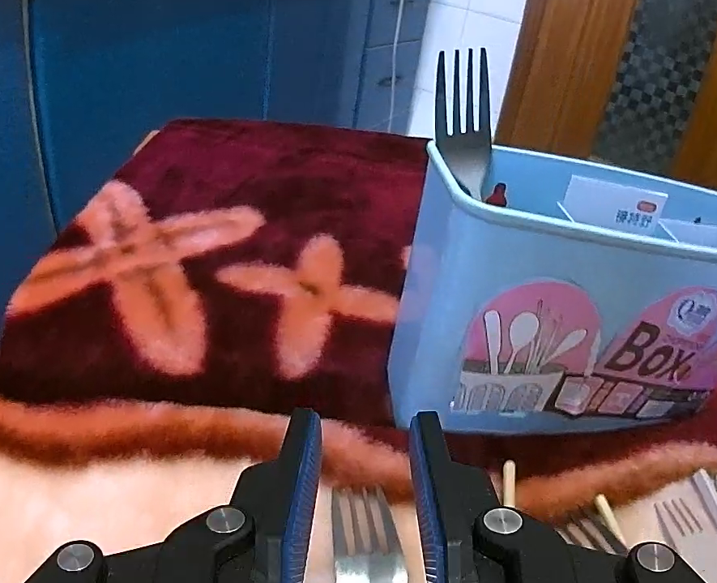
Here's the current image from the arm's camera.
Q: distance camera the spot at pixel (x=70, y=435)
A: 17.4cm
Q: Work out how far the spot at pixel (x=476, y=10) is from the camera's viewpoint.
A: 129.5cm
Q: Find out if the spot at pixel (x=361, y=481) is farther than 9cm from the camera
A: Yes
Q: Checking: how far is the spot at pixel (x=390, y=360) from my camera right now?
A: 23.7cm
Q: Estimate depth: the spot at pixel (x=433, y=214).
A: 17.8cm
